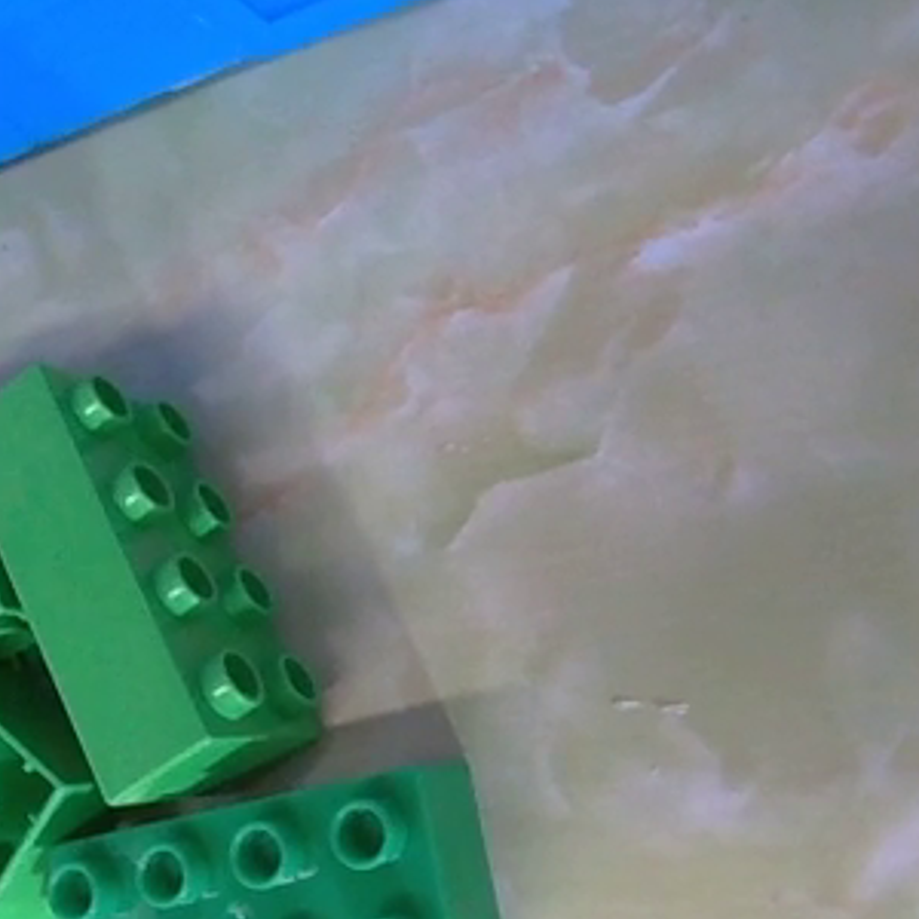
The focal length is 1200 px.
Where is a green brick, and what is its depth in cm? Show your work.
Position in the image: (182, 690)
Opposite edges: (45, 370), (225, 775)
Apparent size = √((225 - 45)² + (775 - 370)²) = 443 px
Actual size ≈ 6.5 cm
Depth = focal length · actual size / apparent size = 1200 · 6.5 / 443 = 17.6 cm
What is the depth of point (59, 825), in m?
0.180
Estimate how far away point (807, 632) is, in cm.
16.3
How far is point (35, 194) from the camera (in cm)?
21.6
